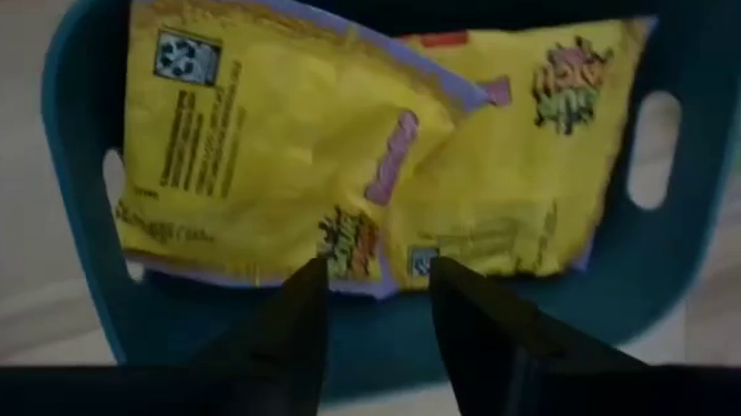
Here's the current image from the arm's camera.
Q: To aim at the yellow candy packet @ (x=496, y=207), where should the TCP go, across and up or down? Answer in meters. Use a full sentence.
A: The in-plane displacement between the gripper axis and the yellow candy packet @ (x=496, y=207) amounts to 0.037 metres right and 0.014 metres up.
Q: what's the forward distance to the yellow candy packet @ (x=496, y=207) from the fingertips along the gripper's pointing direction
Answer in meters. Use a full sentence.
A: In the gripper's forward direction, the gap from the tips to the yellow candy packet @ (x=496, y=207) measures 0.017 metres.
